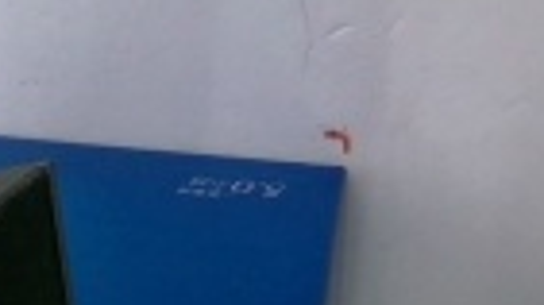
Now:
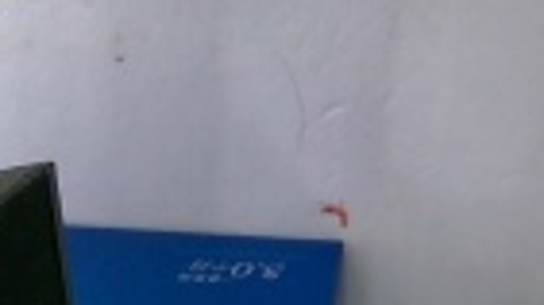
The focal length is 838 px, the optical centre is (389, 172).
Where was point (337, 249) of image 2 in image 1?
[339, 174]
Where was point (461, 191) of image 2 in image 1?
[466, 119]
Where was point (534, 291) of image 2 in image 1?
[536, 226]
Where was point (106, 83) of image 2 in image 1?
out of view
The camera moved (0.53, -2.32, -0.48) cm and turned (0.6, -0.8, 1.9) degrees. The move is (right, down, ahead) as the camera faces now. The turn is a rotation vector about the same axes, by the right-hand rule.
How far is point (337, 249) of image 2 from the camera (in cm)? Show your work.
Same point in image 1: (339, 174)
Lens distortion: small
With the camera's turn undone = (339, 174) rotated by (-0.6, 0.8, -1.9) degrees = (351, 184)
Shift in y = 184 - 249 = -65 px
Pixels from centre = 184 - 172 = 12 px
Depth = (focal length × move down - pixels from centre × move ahead) / shift = (838 × (-2.32) - 12 × (-0.48)) / (-65) = (-1944.16 - (-5.76)) / (-65) = -1938.4 / (-65) = 29.8 cm
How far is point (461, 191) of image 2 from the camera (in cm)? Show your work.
Same point in image 1: (466, 119)
Lens distortion: small
With the camera's turn undone = (466, 119) rotated by (-0.6, 0.8, -1.9) degrees = (476, 125)
Shift in y = 125 - 191 = -66 px
Pixels from centre = 125 - 172 = -47 px
Depth = (focal length × move down - pixels from centre × move ahead) / shift = (838 × (-2.32) - (-47) × (-0.48)) / (-66) = (-1944.16 - 22.56) / (-66) = -1966.72 / (-66) = 29.8 cm
